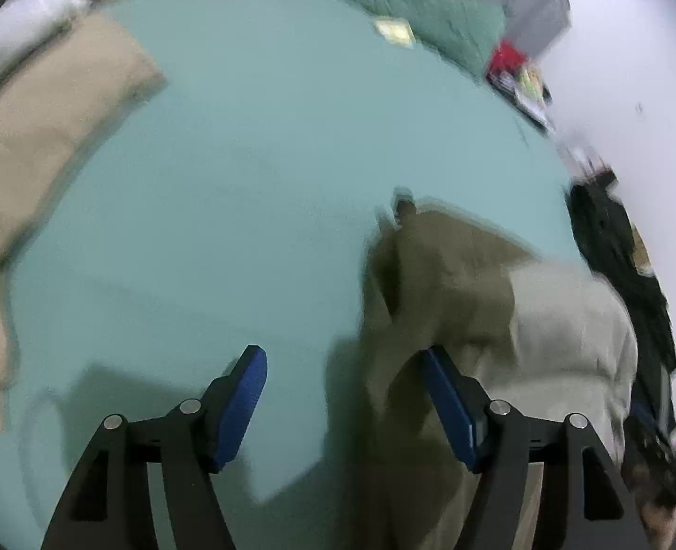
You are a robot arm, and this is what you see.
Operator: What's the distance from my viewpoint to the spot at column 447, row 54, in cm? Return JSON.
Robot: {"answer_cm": 73.2}
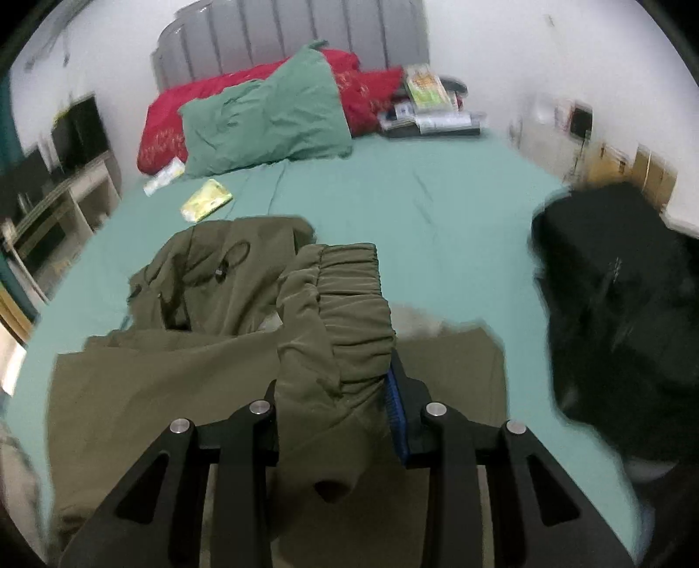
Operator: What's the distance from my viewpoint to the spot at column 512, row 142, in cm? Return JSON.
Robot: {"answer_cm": 132.9}
